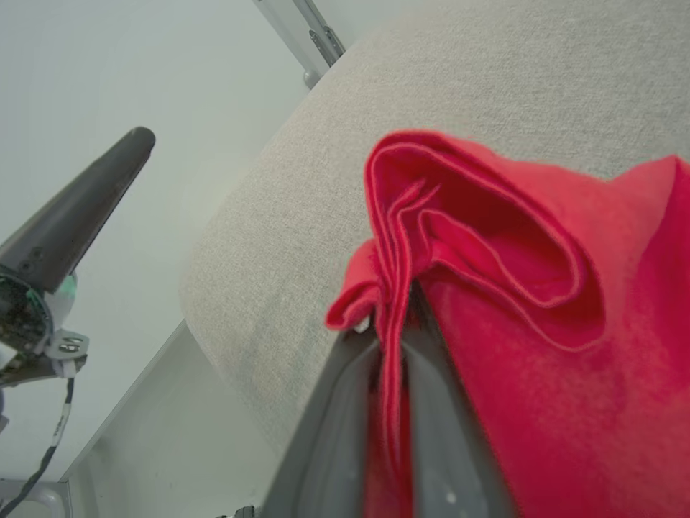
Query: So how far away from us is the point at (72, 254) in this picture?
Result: 157 mm
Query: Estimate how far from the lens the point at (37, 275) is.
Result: 149 mm
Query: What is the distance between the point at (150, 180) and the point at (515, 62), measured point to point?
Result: 754 mm
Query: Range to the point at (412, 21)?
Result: 413 mm
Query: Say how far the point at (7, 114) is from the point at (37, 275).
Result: 595 mm
